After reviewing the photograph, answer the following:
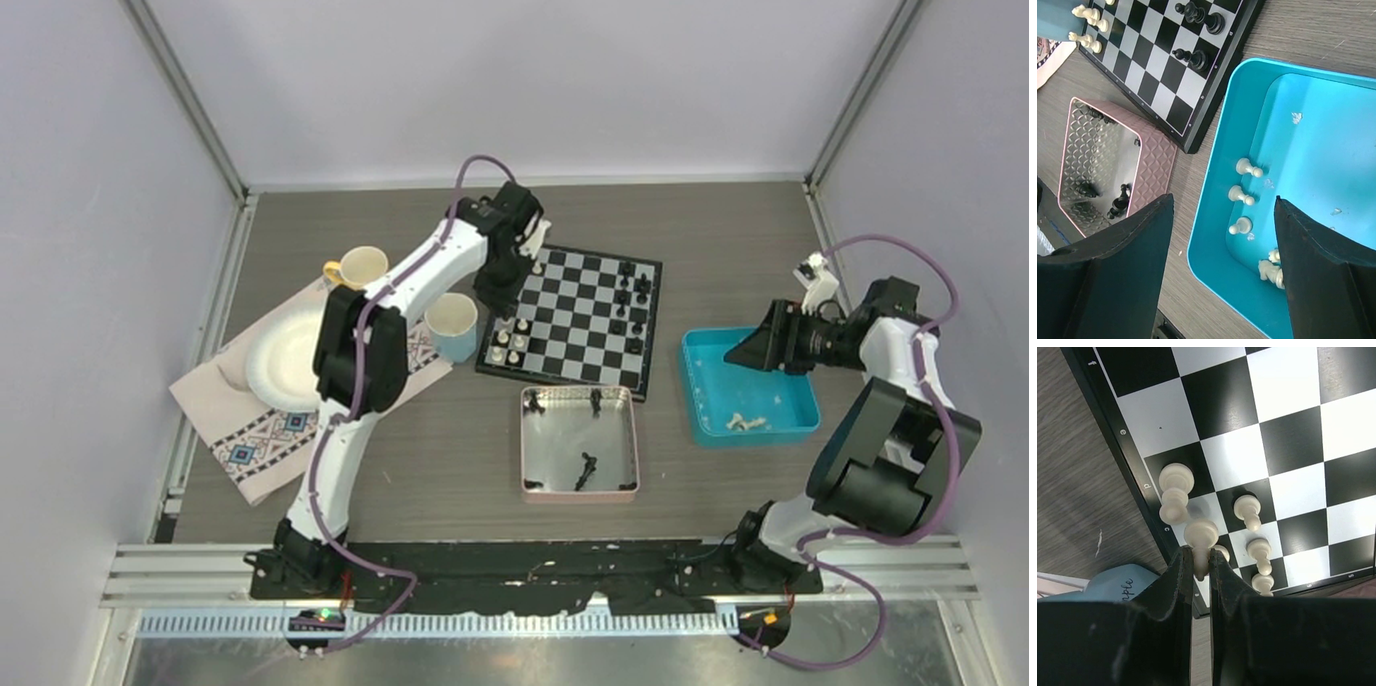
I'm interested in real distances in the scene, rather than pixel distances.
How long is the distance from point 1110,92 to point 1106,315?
393 mm

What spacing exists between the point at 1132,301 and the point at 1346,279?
0.063m

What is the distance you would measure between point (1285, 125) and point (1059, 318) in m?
0.212

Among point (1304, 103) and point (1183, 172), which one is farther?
point (1183, 172)

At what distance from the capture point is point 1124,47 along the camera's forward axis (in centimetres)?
35.7

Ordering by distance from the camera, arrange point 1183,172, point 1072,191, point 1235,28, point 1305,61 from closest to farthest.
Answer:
point 1305,61 < point 1235,28 < point 1183,172 < point 1072,191

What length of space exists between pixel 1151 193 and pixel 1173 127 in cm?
8.1

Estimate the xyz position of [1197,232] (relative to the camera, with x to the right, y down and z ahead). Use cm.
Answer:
(-0.8, 5.4, 23.9)

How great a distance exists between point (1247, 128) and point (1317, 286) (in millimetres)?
179

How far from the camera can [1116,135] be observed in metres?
0.403

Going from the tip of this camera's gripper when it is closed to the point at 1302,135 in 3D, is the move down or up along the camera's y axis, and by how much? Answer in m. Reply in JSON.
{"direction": "up", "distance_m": 0.046}

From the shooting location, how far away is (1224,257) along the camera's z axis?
0.270 metres

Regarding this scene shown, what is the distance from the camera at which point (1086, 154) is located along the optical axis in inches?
17.25

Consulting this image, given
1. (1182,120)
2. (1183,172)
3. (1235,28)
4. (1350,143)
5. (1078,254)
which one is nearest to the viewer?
(1078,254)

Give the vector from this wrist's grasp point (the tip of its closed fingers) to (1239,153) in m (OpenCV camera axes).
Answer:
(0.021, -0.032, 0.097)

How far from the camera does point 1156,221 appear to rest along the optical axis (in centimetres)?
11.5

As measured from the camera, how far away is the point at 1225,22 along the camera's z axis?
25.0 centimetres

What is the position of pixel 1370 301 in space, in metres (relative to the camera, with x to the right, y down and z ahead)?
(0.033, 0.026, 0.052)

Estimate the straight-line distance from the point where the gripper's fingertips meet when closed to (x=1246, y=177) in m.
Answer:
0.117

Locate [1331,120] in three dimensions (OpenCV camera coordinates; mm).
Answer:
(97, -38, 207)

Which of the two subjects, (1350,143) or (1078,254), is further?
(1350,143)

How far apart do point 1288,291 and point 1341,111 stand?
0.147 meters

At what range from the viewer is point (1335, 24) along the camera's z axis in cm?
20.2

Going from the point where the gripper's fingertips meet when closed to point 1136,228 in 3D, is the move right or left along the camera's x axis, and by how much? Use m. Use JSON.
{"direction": "left", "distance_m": 0.033}

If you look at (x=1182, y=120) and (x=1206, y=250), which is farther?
(x=1182, y=120)

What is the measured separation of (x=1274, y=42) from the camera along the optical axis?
237 mm

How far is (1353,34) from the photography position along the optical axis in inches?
7.65
